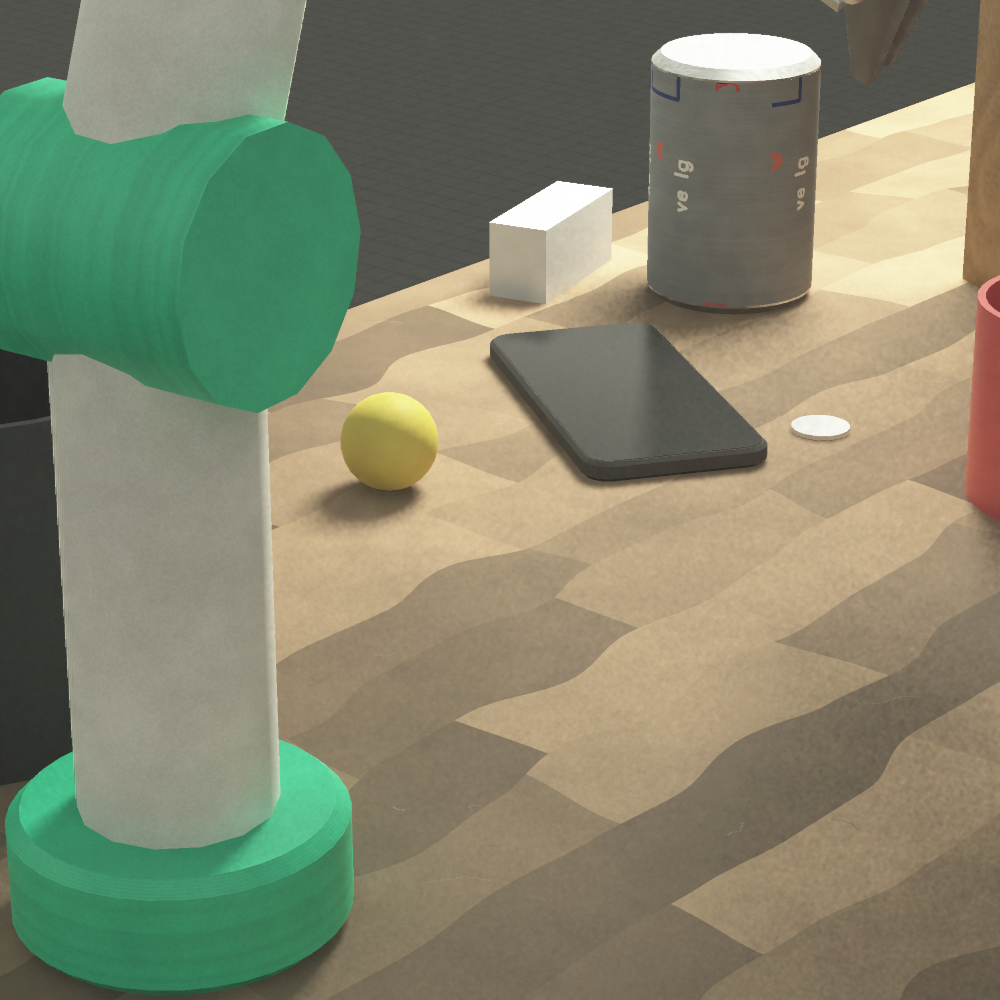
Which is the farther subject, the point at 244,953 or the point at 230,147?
the point at 244,953

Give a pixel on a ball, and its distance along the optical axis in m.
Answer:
[389, 441], 1.046 m

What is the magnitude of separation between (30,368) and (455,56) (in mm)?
4614

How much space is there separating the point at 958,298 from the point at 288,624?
0.440m

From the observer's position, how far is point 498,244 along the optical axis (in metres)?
1.268

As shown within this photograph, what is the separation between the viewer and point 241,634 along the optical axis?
28.96 inches

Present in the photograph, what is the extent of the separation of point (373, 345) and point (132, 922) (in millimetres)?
514

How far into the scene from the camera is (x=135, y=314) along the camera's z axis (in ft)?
2.215

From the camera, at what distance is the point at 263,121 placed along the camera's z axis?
27.00 inches

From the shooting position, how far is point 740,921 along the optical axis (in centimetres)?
78.2

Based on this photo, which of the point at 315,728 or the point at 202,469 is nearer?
the point at 202,469

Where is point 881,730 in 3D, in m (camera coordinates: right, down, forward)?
(0.119, 0.072, 0.887)

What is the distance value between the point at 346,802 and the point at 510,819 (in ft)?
0.242

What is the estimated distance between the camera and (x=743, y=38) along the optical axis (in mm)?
1264

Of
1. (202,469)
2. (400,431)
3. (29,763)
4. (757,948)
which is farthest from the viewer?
(400,431)

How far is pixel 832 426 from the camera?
1.123 metres

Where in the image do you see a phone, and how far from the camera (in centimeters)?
(626, 402), 113.1 centimeters

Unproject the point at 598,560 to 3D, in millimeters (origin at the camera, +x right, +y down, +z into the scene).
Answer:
(35, 21, 1008)

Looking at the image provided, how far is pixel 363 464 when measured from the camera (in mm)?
1051
